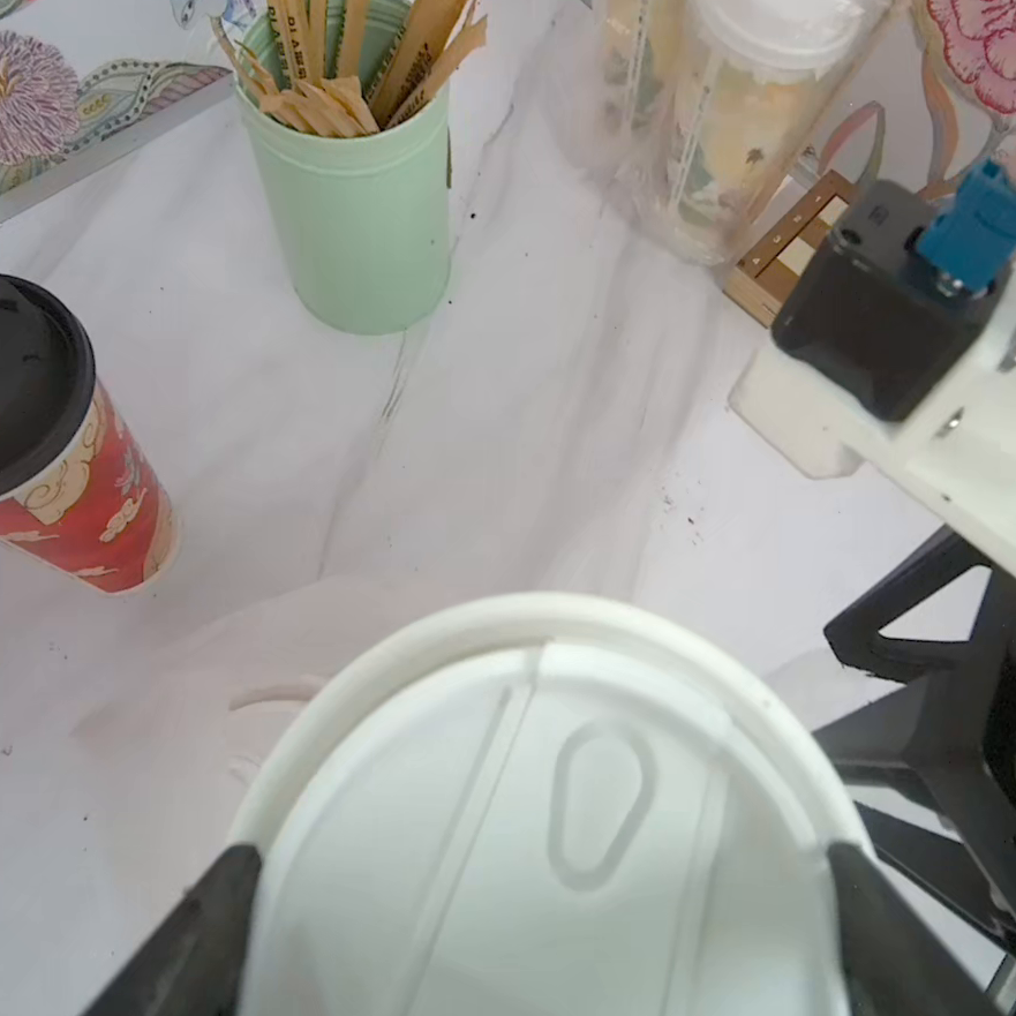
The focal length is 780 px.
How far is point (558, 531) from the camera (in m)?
0.463
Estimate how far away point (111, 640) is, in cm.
41.1
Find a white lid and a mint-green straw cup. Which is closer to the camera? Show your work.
White lid: pixel (546, 812), depth ≈ 8.9 cm
Mint-green straw cup: pixel (353, 193), depth ≈ 38.8 cm
Comparison: 8.9 < 38.8
Answer: white lid
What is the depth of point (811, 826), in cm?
9.1
